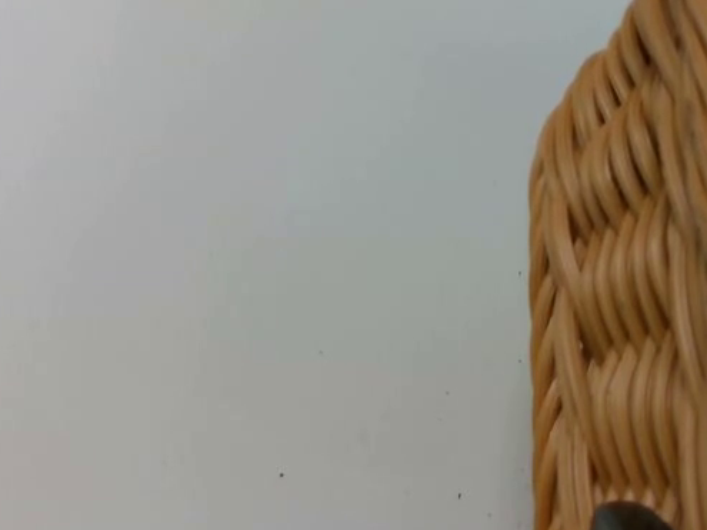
<question>How far away does the surface at (323, 400) sit from the point where this was shot?
1) 16.1 centimetres
2) 24.8 centimetres</question>
<answer>2)</answer>
<question>How far away does the surface at (264, 16) sit from the point where this was shot?
1) 18.1 centimetres
2) 40.9 centimetres
3) 27.2 centimetres</question>
<answer>3)</answer>
<question>How far away does the surface at (356, 476) sit from the point where this was shot?
1) 50.5 centimetres
2) 12.0 centimetres
3) 24.6 centimetres
4) 5.8 centimetres</question>
<answer>3)</answer>
<question>How far away does the surface at (93, 92) sit from the point where this was shot?
1) 37.1 centimetres
2) 24.3 centimetres</question>
<answer>2)</answer>
<question>How far away does the surface at (312, 125) sit from the point where this was shot?
1) 13.9 centimetres
2) 27.0 centimetres
3) 3.7 centimetres
4) 7.1 centimetres</question>
<answer>2)</answer>
<question>How far away does the surface at (324, 23) sit from the point where this was shot?
1) 54.9 centimetres
2) 28.1 centimetres
3) 107.2 centimetres
4) 14.4 centimetres</question>
<answer>2)</answer>
